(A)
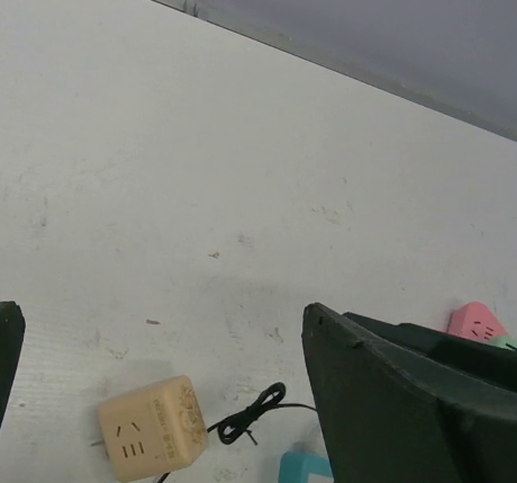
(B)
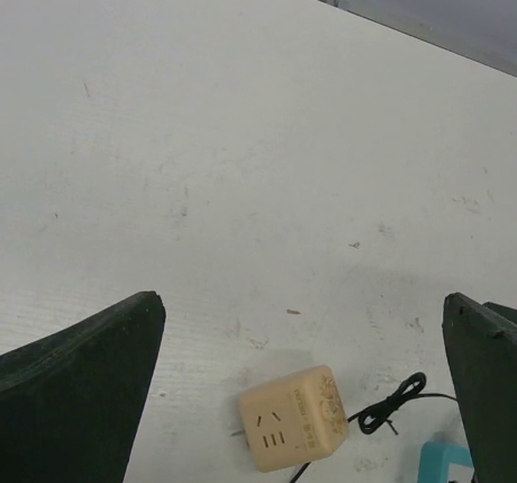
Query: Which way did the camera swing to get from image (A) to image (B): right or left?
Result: left
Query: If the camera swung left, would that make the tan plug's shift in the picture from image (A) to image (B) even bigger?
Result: yes
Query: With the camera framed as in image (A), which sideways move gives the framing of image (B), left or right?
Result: left
